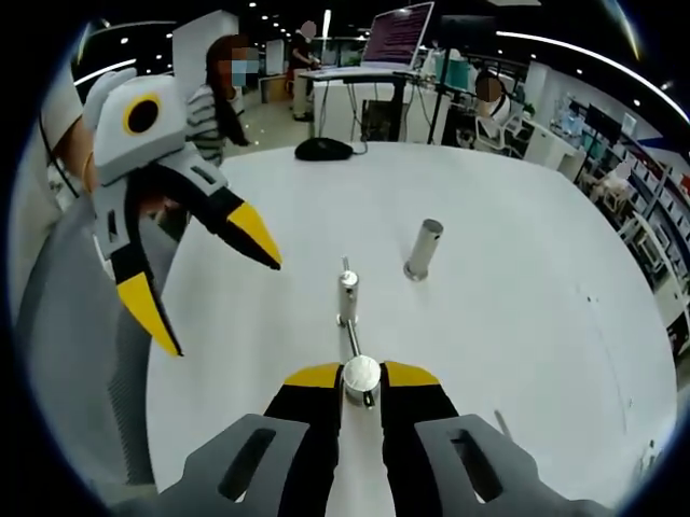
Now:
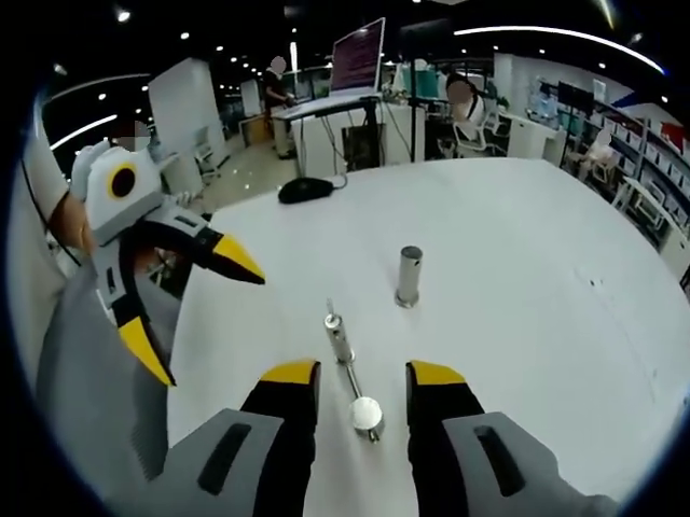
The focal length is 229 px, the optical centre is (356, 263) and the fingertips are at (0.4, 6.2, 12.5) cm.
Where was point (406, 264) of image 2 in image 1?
[425, 236]
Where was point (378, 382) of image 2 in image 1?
[379, 350]
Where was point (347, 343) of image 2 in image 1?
[355, 304]
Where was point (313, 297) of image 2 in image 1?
[322, 254]
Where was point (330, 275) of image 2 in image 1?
[342, 235]
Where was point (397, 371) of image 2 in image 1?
[397, 342]
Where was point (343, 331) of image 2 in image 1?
[356, 290]
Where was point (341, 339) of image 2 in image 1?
[353, 299]
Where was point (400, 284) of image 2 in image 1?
[412, 257]
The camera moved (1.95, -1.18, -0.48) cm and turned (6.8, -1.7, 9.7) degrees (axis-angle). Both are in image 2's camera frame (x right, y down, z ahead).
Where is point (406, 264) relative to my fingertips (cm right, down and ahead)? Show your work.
Match in image 1: (425, 236)
Lens distortion: too large to triangulate
Estimated depth ≈ 19.8 cm
Right of the camera = (x − centre x) × depth ÷ focal length = (406 − 356) × 19.8 ÷ 229 = 4.3 cm
Down from the camera = (y − centre y) × depth ÷ focal length = (264 − 263) × 19.8 ÷ 229 = 0.1 cm
From the fingertips = (right, down, depth) − fingertips = (4.3, 0.1, 19.8) − (0.4, 6.2, 12.5) = (3.9, -6.1, 7.3) cm
Would the fingertips close on that exact spot? no
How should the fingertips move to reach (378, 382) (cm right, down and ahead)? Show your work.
Match in image 1: (379, 350)
Lens distortion: small
Without the rotation = (379, 350) rotated by (-6.8, 1.7, -9.7) degrees = (405, 377)
Disparity in x = 405 − 378 = 27 px
Pixels from centre = 405 − 356 = 49 px
Depth = (focal length × move right − pixels from centre × move ahead) ÷ disparity = (229 × 1.95 − 49 × (-0.48)) ÷ 27 = (446.55 − (-23.52)) ÷ 27 = 470.07 ÷ 27 = 17.4 cm
Right of the camera ≈ 1.9 cm
Down from the camera ≈ 10.1 cm
From the fingertips = (right, down, depth) − fingertips = (1.9, 10.1, 17.4) − (0.4, 6.2, 12.5) = (1.5, 3.9, 4.9) cm
Would the fingertips close on that exact spot? no
